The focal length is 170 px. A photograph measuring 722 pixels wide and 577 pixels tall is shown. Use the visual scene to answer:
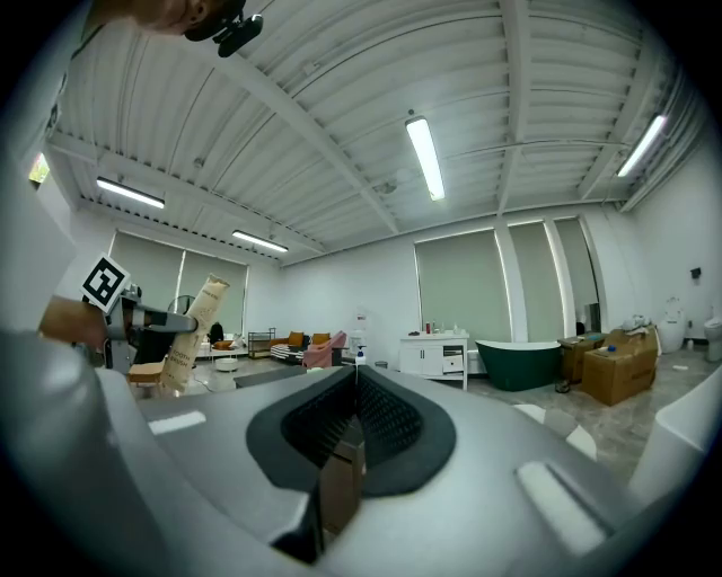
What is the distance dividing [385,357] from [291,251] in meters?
3.51

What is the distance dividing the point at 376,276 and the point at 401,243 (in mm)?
836

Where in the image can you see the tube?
(192, 336)

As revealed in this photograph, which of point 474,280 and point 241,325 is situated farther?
point 241,325

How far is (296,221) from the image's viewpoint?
292.9cm

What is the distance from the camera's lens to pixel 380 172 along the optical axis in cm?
194.6

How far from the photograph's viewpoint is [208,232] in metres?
2.97

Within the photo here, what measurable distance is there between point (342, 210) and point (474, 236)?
2.41 m

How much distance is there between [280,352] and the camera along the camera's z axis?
3.52m

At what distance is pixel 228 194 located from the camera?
79.01 inches

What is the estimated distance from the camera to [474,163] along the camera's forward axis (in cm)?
164.8

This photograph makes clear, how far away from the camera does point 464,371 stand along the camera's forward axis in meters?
1.95

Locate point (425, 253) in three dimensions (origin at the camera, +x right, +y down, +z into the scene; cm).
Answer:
(128.6, -60.5, 310.8)

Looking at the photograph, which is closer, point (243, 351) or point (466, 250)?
point (466, 250)

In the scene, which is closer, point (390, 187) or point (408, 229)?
point (390, 187)

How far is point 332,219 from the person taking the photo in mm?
2969

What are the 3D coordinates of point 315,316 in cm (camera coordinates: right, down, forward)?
(-105.9, 77.5, 406.9)

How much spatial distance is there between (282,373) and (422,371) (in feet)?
6.68
